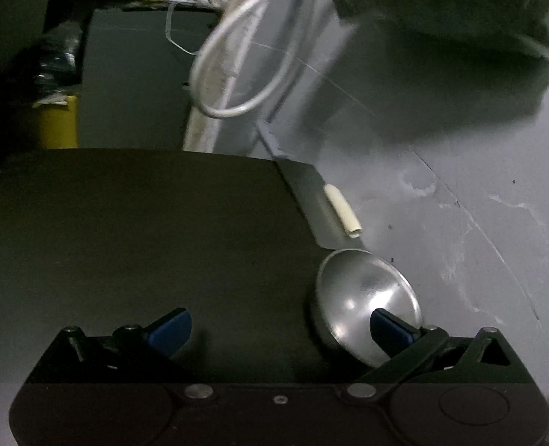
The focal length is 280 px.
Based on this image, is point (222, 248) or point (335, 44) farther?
point (335, 44)

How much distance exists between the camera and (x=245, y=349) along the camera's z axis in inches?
8.22

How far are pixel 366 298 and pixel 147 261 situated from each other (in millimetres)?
212

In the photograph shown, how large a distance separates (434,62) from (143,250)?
0.380 meters

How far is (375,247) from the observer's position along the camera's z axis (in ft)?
1.150

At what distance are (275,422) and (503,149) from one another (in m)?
0.292

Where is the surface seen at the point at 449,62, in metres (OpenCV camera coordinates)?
(0.199, -0.189, 0.234)

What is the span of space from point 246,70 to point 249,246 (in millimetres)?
424

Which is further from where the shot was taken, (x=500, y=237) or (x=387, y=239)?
(x=387, y=239)

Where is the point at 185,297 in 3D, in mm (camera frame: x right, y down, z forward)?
(-76, 62, 221)

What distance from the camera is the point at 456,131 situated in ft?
0.797

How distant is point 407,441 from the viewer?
3.7cm

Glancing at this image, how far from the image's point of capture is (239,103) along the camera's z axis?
22.96 inches

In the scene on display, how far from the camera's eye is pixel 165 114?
35.34 inches

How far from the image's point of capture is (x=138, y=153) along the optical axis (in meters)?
0.326

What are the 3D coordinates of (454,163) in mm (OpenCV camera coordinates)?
(192, -67, 249)

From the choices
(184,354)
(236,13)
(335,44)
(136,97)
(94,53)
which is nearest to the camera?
(184,354)

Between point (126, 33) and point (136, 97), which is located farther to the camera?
point (136, 97)

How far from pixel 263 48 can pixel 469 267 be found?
530 mm

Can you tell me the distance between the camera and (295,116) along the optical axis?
506 mm

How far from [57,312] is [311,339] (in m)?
0.223

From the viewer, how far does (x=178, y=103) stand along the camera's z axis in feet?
2.914

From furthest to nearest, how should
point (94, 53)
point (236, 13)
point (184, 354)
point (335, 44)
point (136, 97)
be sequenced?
point (136, 97)
point (94, 53)
point (335, 44)
point (236, 13)
point (184, 354)
